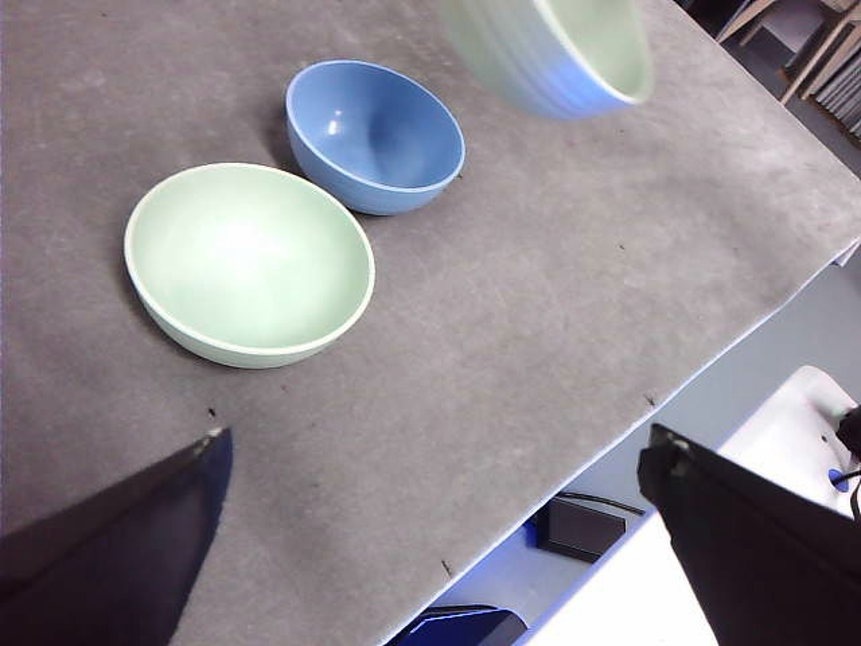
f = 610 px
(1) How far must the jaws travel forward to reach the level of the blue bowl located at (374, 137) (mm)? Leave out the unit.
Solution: 422
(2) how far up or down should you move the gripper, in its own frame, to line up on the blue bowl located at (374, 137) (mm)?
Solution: 38 up
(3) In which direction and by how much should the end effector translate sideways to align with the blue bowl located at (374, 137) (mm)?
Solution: 55 left
